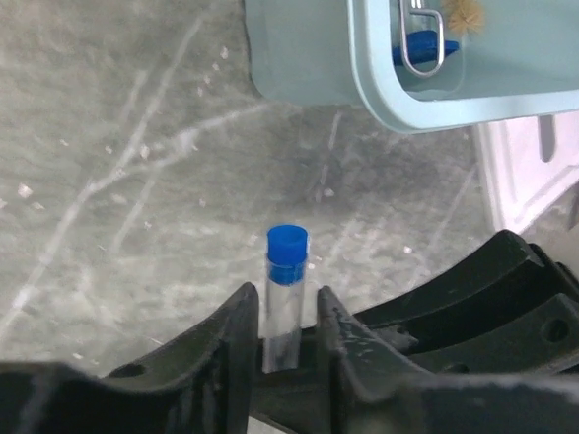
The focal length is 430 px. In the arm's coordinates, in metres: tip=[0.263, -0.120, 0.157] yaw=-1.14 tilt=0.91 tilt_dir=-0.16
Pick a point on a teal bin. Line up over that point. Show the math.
Teal bin: at (540, 58)
Going straight down, the gripper lands at: (287, 289)
Error right in the picture ~ 0.235 m
Error up in the picture ~ 0.120 m
Picture right, in the arm's axes = (cos(yaw), sin(yaw)) = (cos(-1.14), sin(-1.14)) = (0.418, -0.909)
Picture up, in the arm's axes = (-sin(yaw), cos(yaw)) = (0.909, 0.418)
Move = error right * picture right + error up * picture up = 0.235 * (0.418, -0.909) + 0.120 * (0.909, 0.418) = (0.207, -0.163) m
Target = tip + move = (0.263, -0.120) + (0.207, -0.163) = (0.470, -0.283) m
Distance to move = sqrt(0.207**2 + (-0.163)**2) = 0.263 m
Lined up already (within 0.02 m)? 0.263 >= 0.02, so no
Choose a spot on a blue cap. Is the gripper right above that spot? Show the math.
Blue cap: at (286, 236)
Going straight down, the gripper lands at: (287, 289)
Error right in the picture ~ -0.009 m
Error up in the picture ~ 0.022 m
Picture right, in the arm's axes = (cos(yaw), sin(yaw)) = (cos(-1.14), sin(-1.14)) = (0.418, -0.909)
Picture up, in the arm's axes = (-sin(yaw), cos(yaw)) = (0.909, 0.418)
Move = error right * picture right + error up * picture up = -0.009 * (0.418, -0.909) + 0.022 * (0.909, 0.418) = (0.016, 0.017) m
Target = tip + move = (0.263, -0.120) + (0.016, 0.017) = (0.279, -0.103) m
Distance to move = sqrt(0.016**2 + 0.017**2) = 0.023 m
Lined up (within 0.02 m)? 0.023 >= 0.02, so no
